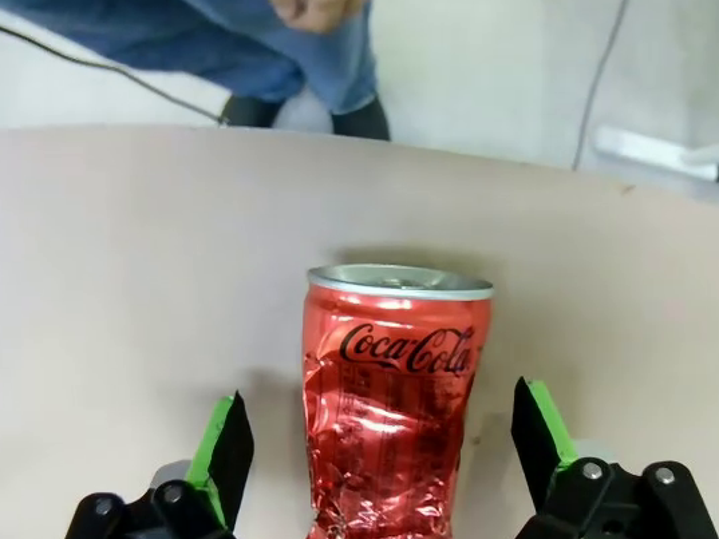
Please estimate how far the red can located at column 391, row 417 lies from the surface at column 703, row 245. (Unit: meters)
0.126 meters

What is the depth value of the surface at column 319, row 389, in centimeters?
11.5 centimeters

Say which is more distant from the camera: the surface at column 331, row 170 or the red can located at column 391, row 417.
the surface at column 331, row 170

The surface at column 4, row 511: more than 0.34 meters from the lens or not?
no

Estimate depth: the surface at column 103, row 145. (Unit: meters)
0.157 meters

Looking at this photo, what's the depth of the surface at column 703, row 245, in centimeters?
14.3 centimeters

